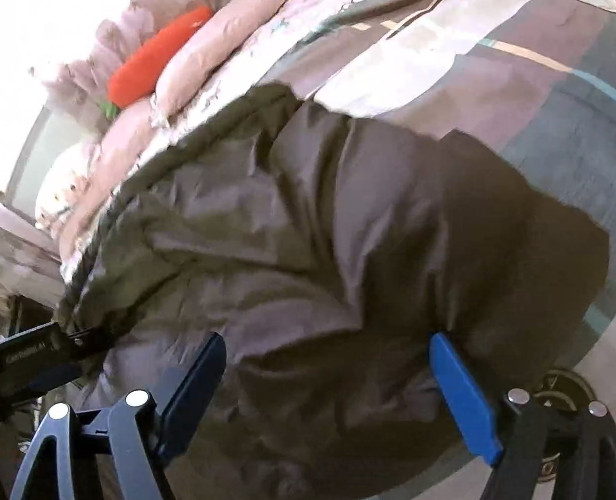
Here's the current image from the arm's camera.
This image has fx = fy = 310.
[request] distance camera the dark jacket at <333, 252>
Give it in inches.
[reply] 5.8 in.
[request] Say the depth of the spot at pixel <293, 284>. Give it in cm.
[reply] 15.2 cm.
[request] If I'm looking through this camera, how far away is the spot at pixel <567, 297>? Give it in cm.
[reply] 9.4 cm.
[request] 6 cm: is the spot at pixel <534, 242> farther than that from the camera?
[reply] Yes.
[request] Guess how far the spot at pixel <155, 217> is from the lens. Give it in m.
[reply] 0.190 m.
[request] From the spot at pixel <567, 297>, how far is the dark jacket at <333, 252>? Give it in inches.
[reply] 4.4 in.
